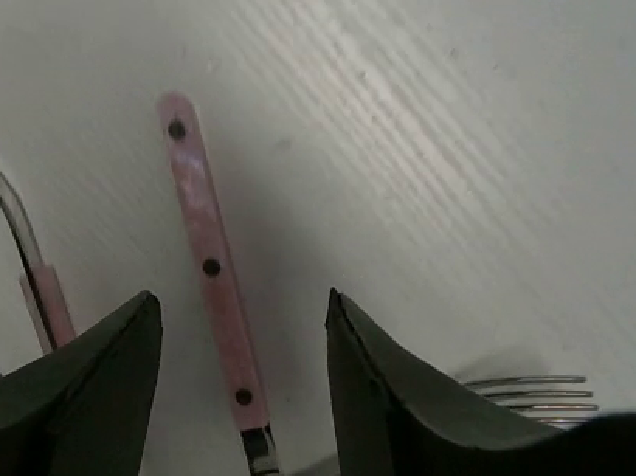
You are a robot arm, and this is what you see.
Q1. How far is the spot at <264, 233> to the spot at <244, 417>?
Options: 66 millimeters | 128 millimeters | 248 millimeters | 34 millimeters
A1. 66 millimeters

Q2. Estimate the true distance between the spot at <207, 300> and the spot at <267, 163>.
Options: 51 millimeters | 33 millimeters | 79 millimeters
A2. 51 millimeters

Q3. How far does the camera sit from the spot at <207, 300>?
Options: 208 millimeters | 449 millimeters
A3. 208 millimeters

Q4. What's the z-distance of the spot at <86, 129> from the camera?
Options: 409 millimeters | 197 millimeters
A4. 197 millimeters

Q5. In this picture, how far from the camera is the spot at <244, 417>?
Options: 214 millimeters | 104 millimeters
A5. 214 millimeters

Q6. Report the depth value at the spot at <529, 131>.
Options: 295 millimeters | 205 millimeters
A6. 205 millimeters

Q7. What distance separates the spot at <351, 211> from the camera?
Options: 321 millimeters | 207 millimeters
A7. 207 millimeters

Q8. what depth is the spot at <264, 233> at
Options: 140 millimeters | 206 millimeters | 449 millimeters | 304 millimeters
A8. 206 millimeters

